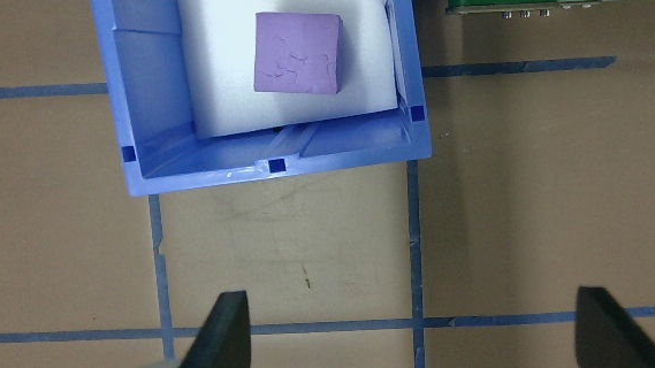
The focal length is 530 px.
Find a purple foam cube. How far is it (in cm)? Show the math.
Position in the image: (296, 61)
Edges: (256, 51), (337, 54)
Size in the image = sqrt((337 - 256)^2 + (54 - 51)^2) = 81 px
Actual size: about 5.9 cm
Distance from the camera = focal length * actual size / size in the image = 530 * 5.9 / 81 = 38.6 cm
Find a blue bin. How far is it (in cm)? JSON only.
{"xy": [165, 159], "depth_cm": 37.6}
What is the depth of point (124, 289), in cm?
50.9
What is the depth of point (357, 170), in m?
0.486
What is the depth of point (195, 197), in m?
0.495
